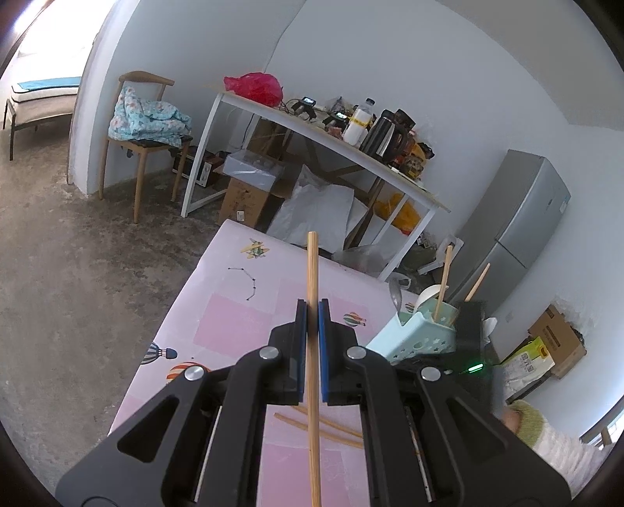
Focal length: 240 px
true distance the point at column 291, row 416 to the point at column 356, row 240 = 5.3 ft
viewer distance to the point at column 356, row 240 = 5.8 ft
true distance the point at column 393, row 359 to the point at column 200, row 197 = 4.9 ft
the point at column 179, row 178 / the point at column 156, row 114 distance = 1.6 ft
